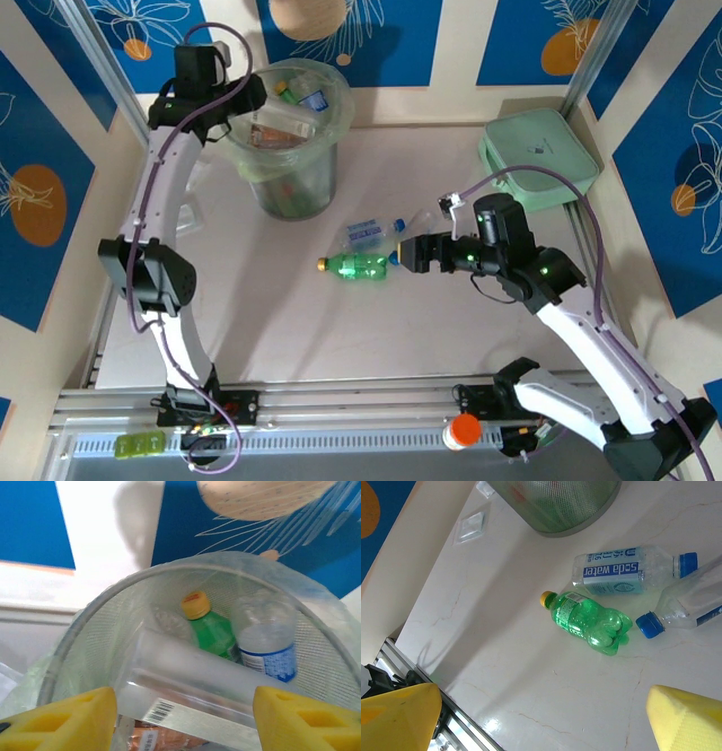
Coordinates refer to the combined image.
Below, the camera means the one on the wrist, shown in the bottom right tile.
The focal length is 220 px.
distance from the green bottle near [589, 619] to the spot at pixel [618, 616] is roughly 3.7cm
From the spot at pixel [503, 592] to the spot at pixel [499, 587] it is 1.9cm.
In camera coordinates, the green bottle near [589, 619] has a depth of 29.9cm.
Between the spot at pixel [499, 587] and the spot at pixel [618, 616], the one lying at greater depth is the spot at pixel [499, 587].
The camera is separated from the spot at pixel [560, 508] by 38.1cm.
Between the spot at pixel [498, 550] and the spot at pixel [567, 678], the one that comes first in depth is the spot at pixel [567, 678].
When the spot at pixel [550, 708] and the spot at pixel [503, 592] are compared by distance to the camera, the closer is the spot at pixel [550, 708].
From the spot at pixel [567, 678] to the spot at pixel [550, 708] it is 5.3cm.
